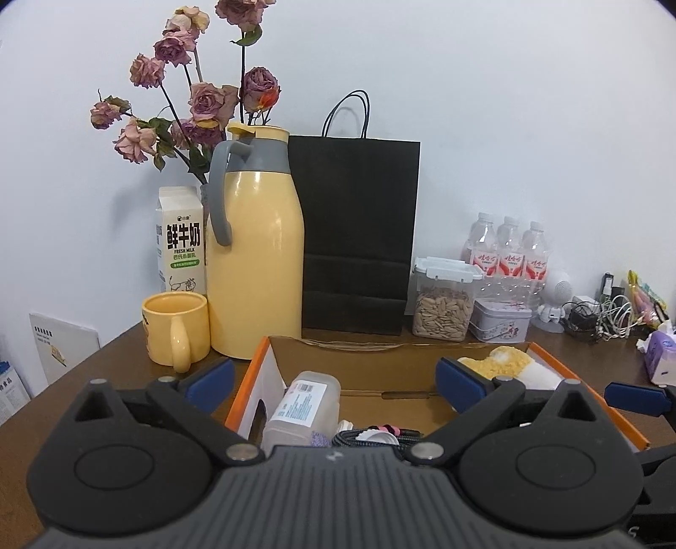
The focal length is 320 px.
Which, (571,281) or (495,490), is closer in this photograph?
(495,490)

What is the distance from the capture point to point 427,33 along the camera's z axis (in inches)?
19.29

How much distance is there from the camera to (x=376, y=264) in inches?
20.16

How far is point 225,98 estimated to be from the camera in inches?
15.14

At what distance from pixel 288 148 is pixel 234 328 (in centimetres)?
30.8

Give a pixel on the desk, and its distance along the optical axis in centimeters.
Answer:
[106, 372], 32.0 centimeters

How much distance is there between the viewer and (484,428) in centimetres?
6.6

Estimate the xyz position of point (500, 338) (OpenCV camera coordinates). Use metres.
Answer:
(0.295, 0.101, 0.505)

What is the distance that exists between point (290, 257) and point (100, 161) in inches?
25.24

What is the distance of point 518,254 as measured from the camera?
56.2 centimetres

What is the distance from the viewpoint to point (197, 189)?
1.614 ft

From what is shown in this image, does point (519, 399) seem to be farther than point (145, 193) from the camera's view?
No

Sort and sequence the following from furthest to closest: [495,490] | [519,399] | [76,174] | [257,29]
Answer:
[76,174] > [257,29] > [519,399] > [495,490]

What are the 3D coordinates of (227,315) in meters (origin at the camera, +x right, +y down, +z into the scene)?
(-0.141, 0.043, 0.395)

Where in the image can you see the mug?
[175, 325]

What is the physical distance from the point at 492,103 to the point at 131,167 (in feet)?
2.701

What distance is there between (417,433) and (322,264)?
1.071 feet

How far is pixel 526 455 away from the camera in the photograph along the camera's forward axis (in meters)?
0.050

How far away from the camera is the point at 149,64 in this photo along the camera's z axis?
1.186 ft
